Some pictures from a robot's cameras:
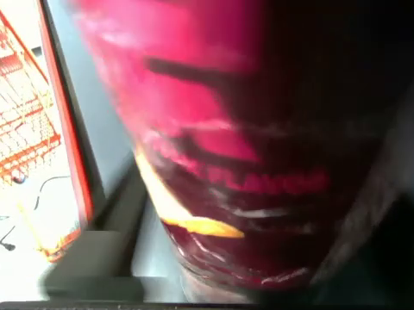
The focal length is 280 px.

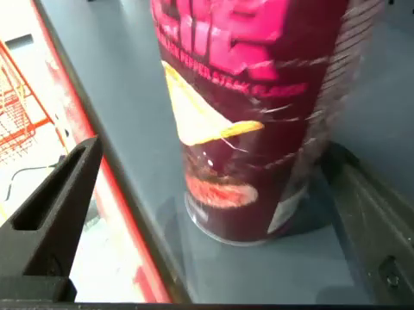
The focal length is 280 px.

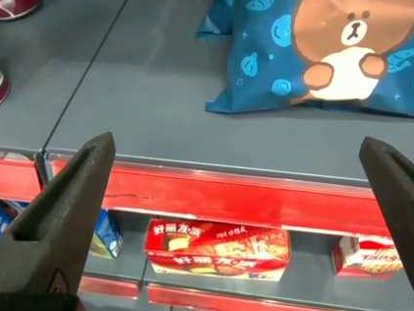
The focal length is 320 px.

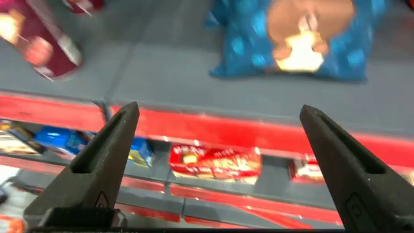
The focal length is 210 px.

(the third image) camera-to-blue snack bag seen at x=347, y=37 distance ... 0.22 m
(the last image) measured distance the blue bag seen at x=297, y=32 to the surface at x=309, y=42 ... 0.02 m
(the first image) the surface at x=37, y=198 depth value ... 1.37 m
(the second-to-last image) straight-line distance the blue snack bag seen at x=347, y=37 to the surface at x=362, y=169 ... 0.10 m
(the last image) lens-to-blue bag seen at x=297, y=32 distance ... 0.22 m
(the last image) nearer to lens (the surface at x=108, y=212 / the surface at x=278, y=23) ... the surface at x=108, y=212
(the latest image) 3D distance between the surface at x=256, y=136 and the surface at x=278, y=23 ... 0.13 m
